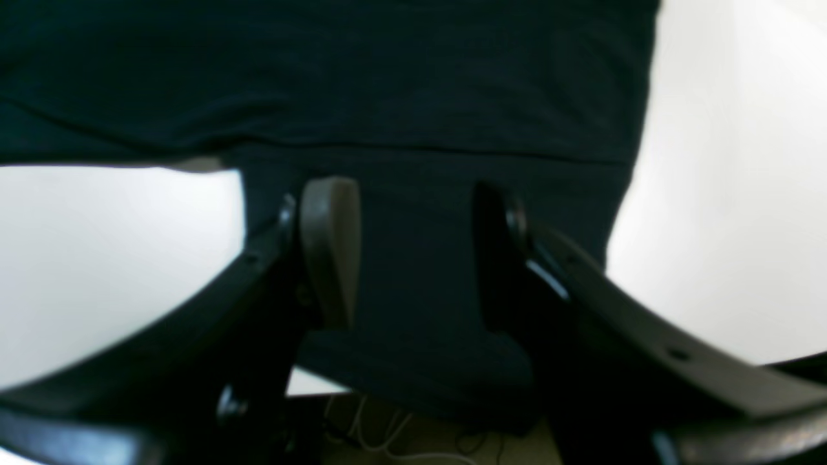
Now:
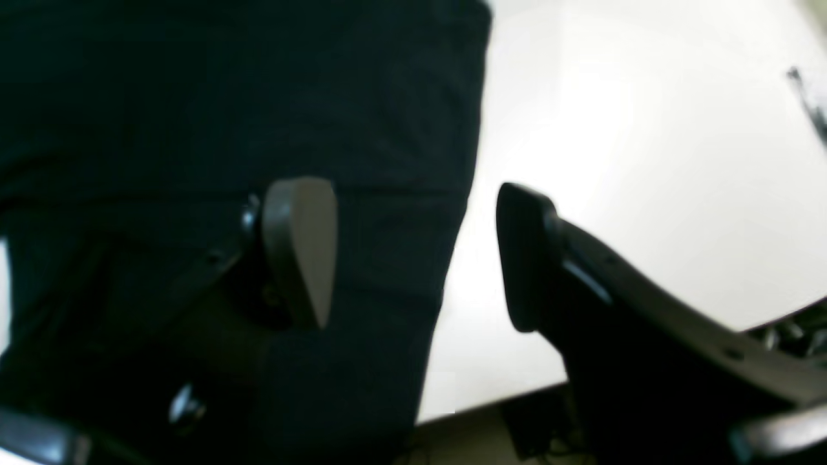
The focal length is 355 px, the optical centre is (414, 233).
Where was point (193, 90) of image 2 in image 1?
[378, 53]
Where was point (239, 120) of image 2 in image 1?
[416, 81]
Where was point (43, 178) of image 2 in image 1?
[266, 122]
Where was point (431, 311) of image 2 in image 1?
hidden
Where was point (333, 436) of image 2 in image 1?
[498, 378]
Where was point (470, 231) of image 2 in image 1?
[634, 203]
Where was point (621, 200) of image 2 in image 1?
[811, 188]
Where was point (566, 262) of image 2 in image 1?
on the gripper
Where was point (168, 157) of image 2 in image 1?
[359, 111]
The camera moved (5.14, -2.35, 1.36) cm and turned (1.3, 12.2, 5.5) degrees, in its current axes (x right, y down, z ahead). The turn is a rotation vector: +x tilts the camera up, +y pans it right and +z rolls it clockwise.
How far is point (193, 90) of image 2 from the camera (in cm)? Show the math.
In image 1: (378, 53)
Lens distortion: small
Without the rotation = (378, 53) rotated by (-1.3, -12.2, -5.5) degrees = (282, 62)
Shift in x = 282 - 193 = 89 px
Pixels from centre = 282 - 414 = -132 px
Depth = (focal length · move right - pixels from centre · move ahead) / shift = (355 · 5.14 - (-132) · 1.36) / 89 = (1824.7 - (-179.52)) / 89 = 2004.22 / 89 = 22.5 cm
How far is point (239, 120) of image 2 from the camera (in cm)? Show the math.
In image 1: (416, 81)
Lens distortion: small
Without the rotation = (416, 81) rotated by (-1.3, -12.2, -5.5) degrees = (325, 91)
Shift in x = 325 - 239 = 86 px
Pixels from centre = 325 - 414 = -89 px
Depth = (focal length · move right - pixels from centre · move ahead) / shift = (355 · 5.14 - (-89) · 1.36) / 86 = (1824.7 - (-121.04)) / 86 = 1945.74 / 86 = 22.6 cm
